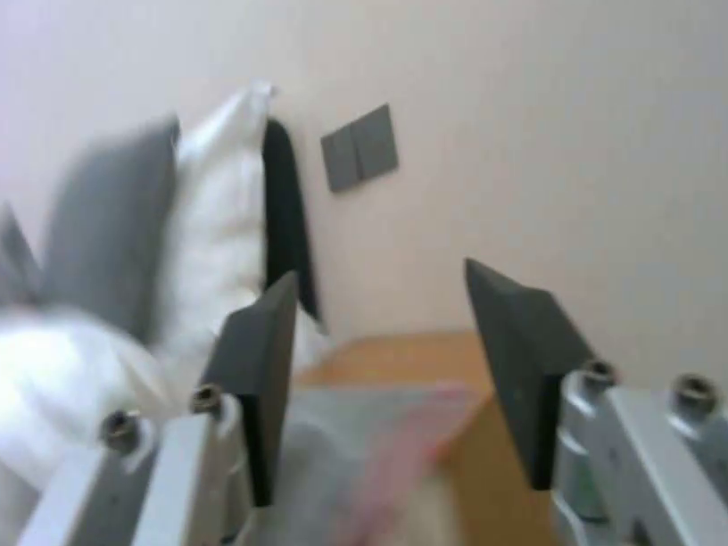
Input: Which sits closer to the camera, the spot at (470, 111) or the spot at (574, 56), in this frame?
[A] the spot at (574, 56) [B] the spot at (470, 111)
Output: [A] the spot at (574, 56)
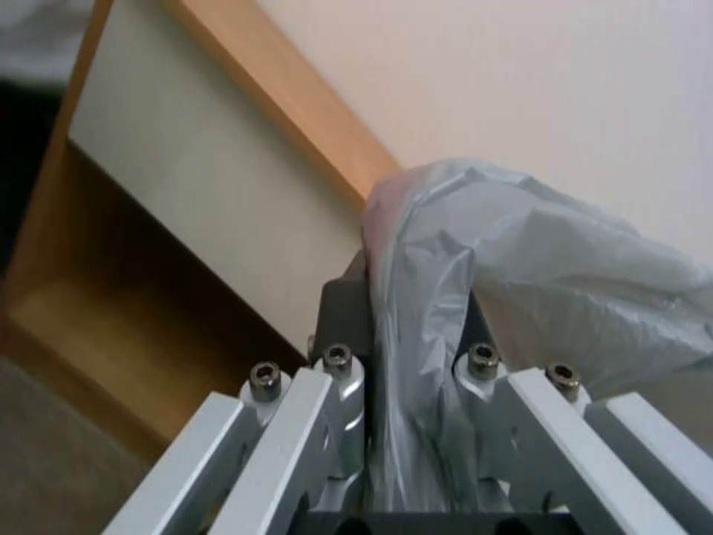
Input: Which sits closer to the camera, the spot at (232, 206) or the spot at (220, 320), in this frame?
[A] the spot at (220, 320) [B] the spot at (232, 206)
Output: [B] the spot at (232, 206)
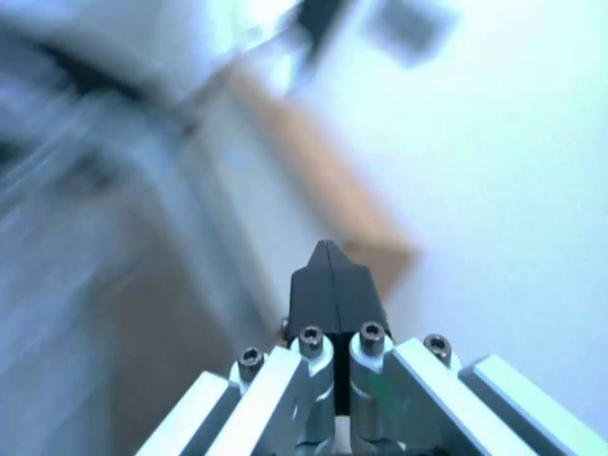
Input: Which sits closer to the camera, the spot at (519, 341) or the spot at (287, 46), in this frame?
[A] the spot at (519, 341) [B] the spot at (287, 46)
Output: [A] the spot at (519, 341)
